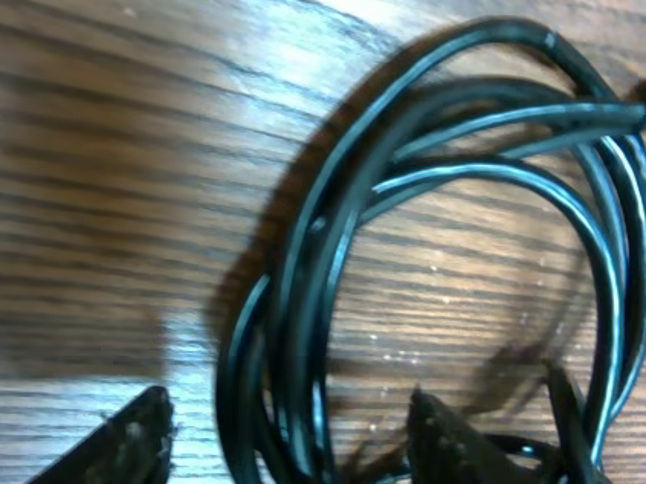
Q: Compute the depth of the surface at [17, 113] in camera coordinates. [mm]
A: 82 millimetres
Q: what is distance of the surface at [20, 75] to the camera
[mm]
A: 81 millimetres
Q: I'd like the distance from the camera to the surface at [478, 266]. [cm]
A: 12.1 centimetres
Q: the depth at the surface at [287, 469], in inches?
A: 3.9 inches
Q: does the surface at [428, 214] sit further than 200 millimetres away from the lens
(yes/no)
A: no
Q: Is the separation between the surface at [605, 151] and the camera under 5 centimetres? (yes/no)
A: no
